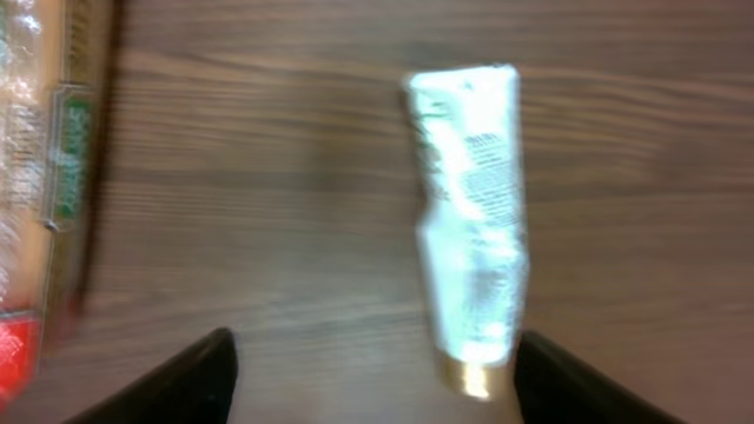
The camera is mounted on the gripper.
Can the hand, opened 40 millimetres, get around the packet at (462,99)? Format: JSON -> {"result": false}
